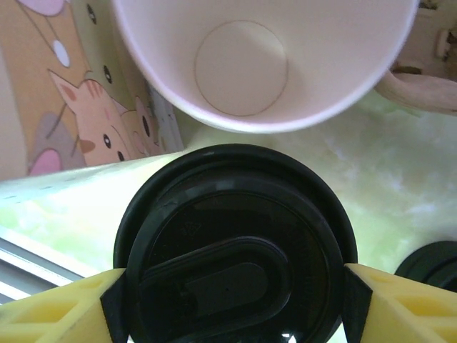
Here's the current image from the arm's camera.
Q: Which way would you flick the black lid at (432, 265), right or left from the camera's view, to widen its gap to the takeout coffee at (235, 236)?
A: right
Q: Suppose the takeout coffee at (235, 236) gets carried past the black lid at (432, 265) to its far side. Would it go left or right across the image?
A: right
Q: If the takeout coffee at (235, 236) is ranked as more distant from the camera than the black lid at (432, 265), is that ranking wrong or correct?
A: wrong
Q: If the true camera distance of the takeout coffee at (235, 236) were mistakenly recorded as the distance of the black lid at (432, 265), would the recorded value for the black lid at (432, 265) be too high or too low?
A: too low
